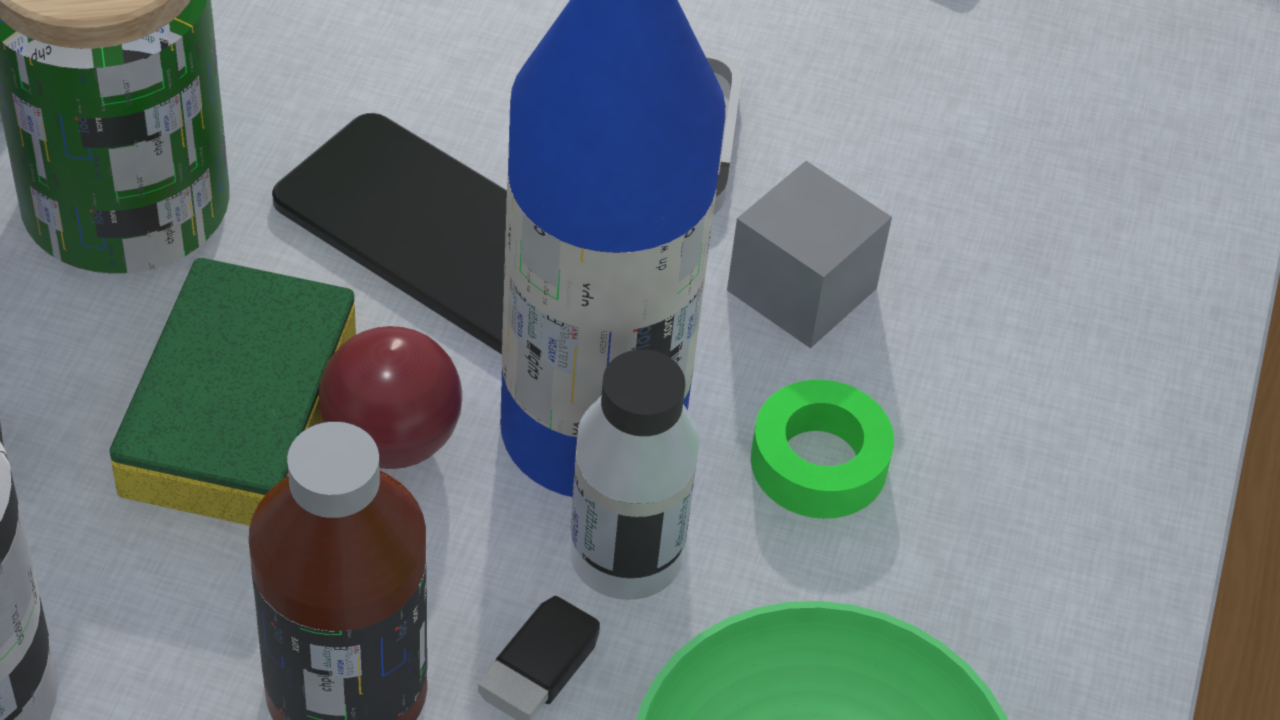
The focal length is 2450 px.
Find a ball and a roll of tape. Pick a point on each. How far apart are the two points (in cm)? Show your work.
Ball: pixel (394, 393), depth ≈ 94.3 cm
Roll of tape: pixel (813, 480), depth ≈ 97.0 cm
Difference in the image plane ≈ 16.7 cm
Depth difference = 97.0 − 94.3 = 2.7 cm
Distance = √(difference in the image plane² + depth difference²) = √(16.7² + 2.7²) = 16.9 cm
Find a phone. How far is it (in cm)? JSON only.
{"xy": [407, 219], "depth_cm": 105.8}
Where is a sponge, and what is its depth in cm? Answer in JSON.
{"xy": [229, 389], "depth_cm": 96.6}
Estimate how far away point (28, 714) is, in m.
0.88
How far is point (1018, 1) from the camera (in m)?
1.18
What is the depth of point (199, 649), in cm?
92.6
